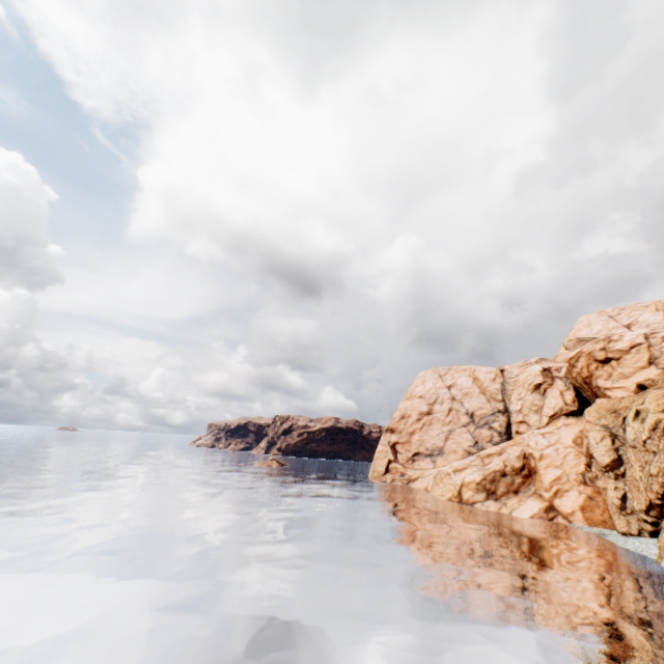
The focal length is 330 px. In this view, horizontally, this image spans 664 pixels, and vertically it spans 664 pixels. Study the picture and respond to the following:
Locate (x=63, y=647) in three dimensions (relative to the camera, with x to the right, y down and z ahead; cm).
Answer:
(-968, 1140, 1198)

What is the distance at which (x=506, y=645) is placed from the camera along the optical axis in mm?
13875

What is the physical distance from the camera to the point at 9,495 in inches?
1364

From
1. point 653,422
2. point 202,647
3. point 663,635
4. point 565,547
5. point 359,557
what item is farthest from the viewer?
point 653,422

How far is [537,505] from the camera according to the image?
41.7 meters

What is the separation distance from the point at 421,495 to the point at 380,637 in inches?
1673

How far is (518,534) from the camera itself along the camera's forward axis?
32.1 m

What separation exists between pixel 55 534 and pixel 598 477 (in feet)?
164

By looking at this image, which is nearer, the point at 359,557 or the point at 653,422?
the point at 359,557

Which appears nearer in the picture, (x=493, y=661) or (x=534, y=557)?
(x=493, y=661)

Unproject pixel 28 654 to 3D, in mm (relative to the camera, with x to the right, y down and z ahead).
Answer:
(-10562, 11212, 11555)

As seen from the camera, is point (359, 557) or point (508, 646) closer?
point (508, 646)

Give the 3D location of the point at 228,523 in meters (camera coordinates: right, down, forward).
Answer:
(-9.18, 17.02, 29.52)

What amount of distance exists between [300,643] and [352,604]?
4.27 metres

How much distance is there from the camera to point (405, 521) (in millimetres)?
34562

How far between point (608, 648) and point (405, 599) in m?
8.60

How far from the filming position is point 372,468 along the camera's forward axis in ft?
234

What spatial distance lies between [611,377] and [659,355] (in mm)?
6153

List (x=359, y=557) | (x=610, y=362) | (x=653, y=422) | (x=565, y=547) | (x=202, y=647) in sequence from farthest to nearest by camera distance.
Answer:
(x=610, y=362), (x=653, y=422), (x=565, y=547), (x=359, y=557), (x=202, y=647)

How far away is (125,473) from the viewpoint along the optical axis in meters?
55.2

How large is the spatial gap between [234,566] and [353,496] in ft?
100

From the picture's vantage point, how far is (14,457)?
67.7m

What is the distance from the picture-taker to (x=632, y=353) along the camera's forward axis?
48.7m
